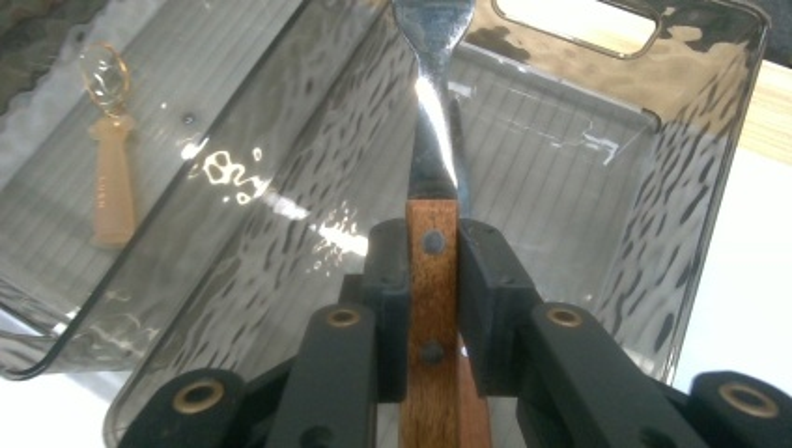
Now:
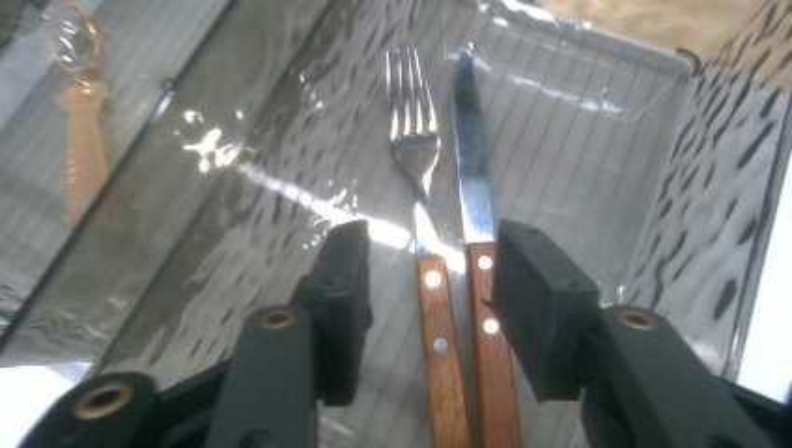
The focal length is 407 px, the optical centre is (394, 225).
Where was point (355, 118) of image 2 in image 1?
[358, 158]
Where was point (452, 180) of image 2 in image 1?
hidden
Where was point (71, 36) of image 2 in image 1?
[103, 72]
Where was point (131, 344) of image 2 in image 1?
[164, 356]
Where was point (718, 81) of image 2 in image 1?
[673, 141]
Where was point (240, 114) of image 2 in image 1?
[258, 154]
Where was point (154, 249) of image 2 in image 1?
[178, 271]
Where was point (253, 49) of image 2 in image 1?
[273, 99]
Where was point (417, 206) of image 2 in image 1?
hidden
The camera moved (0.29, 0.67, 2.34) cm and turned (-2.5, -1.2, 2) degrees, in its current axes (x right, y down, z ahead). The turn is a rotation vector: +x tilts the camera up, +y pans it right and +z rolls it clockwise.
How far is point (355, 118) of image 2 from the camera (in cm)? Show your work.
Match in image 1: (358, 158)
Lens distortion: small
Without the rotation = (358, 158) rotated by (2.5, 1.2, -2) degrees = (364, 141)
Shift in y = 141 - 118 = 23 px
Pixels from centre = 141 - 225 = -84 px
Depth = (focal length * move down - pixels from centre * move ahead) / shift = (407 * 0.67 - (-84) * 2.34) / 23 = (272.69 - (-196.56)) / 23 = 469.25 / 23 = 20.4 cm
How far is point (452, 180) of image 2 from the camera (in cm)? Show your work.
Match in image 1: hidden, so can't triangulate
Estimated depth: about 20.1 cm
